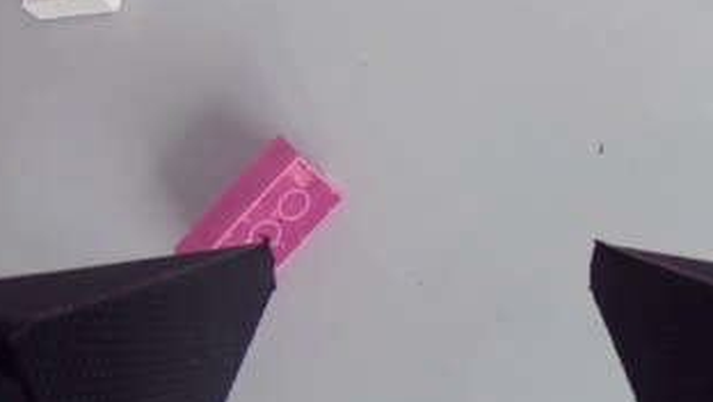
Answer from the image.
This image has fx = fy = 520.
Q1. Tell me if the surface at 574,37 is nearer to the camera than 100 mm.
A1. no

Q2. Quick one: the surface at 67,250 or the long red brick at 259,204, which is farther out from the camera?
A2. surface at 67,250

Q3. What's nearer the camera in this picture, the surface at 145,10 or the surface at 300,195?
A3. surface at 300,195

